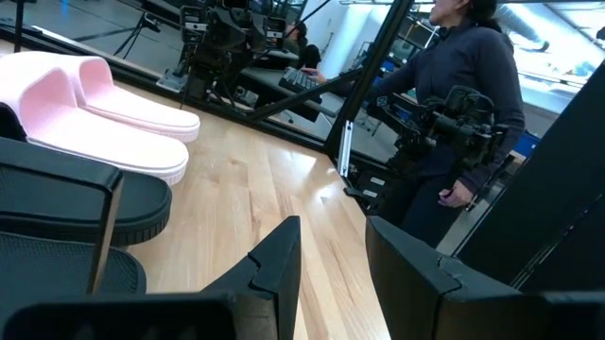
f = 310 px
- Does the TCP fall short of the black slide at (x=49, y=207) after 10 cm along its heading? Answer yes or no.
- No
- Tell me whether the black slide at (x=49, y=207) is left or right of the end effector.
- Left
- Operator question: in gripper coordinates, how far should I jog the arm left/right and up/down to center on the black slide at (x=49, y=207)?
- 17.4 cm to the left; 3.1 cm down
